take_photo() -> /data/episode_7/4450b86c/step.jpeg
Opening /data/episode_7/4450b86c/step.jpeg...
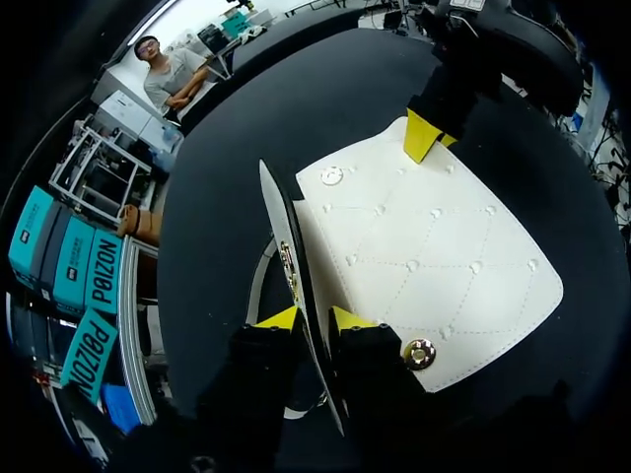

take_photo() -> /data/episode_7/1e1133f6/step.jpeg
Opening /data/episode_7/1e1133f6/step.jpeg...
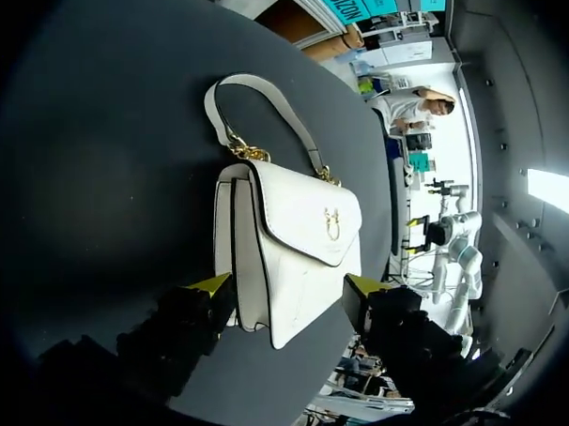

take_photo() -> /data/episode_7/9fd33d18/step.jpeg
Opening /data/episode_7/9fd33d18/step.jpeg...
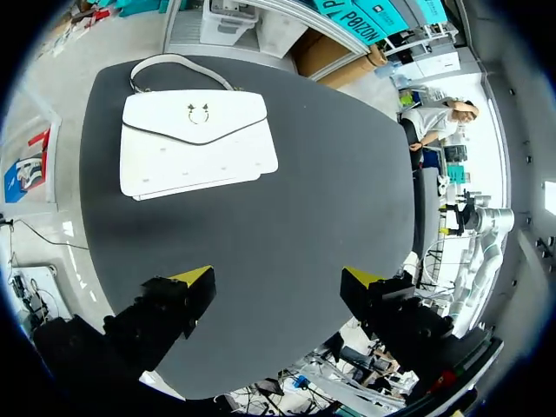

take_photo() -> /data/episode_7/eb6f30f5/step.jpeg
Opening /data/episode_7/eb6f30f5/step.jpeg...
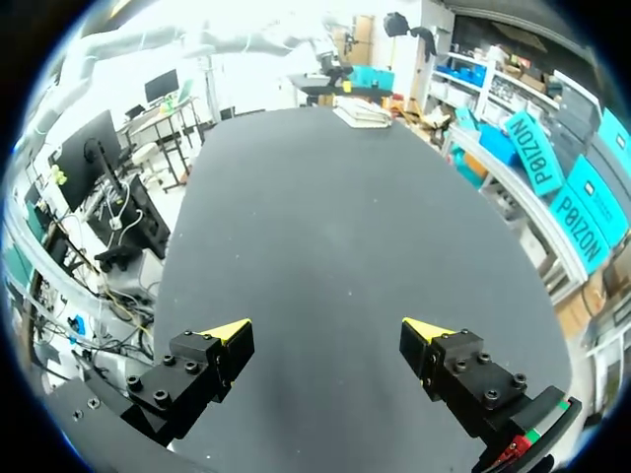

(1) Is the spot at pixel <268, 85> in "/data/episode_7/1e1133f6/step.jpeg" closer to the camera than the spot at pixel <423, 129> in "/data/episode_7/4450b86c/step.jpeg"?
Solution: No.
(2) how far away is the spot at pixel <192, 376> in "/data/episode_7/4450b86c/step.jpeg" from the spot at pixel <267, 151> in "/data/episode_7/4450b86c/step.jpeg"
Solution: 35.6 cm.
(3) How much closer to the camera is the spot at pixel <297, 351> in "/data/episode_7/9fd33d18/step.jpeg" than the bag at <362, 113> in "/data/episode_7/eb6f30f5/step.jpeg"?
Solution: 21.0 cm.
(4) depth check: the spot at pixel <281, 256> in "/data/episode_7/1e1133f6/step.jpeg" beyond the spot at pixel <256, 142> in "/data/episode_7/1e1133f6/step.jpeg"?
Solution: No.
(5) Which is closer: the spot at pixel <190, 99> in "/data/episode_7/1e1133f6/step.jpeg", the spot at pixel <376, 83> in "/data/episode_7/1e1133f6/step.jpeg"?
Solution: The spot at pixel <190, 99> in "/data/episode_7/1e1133f6/step.jpeg".
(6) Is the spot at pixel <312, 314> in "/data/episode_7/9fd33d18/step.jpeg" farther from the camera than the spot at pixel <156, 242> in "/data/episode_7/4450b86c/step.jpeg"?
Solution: No.
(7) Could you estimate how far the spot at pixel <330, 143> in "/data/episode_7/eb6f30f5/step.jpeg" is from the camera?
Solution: 50.1 cm.
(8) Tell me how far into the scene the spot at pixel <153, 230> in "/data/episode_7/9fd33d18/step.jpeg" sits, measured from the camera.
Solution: 21.0 cm.
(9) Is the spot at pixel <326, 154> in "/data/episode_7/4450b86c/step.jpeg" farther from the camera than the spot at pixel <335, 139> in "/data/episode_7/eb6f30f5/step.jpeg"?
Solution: No.
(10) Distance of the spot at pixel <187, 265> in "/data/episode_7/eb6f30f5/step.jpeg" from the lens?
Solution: 26.0 cm.
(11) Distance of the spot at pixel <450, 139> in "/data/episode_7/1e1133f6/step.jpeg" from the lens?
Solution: 315.8 cm.
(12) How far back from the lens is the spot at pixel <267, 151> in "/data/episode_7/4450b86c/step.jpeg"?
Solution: 28.8 cm.
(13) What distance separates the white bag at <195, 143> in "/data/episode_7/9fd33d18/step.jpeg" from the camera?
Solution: 18.7 cm.
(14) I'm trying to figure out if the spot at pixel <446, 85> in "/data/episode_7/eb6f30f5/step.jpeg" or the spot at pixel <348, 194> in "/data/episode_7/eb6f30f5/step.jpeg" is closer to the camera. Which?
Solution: The spot at pixel <348, 194> in "/data/episode_7/eb6f30f5/step.jpeg".
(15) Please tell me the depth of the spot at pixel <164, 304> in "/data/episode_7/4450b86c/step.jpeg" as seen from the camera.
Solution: 29.0 cm.
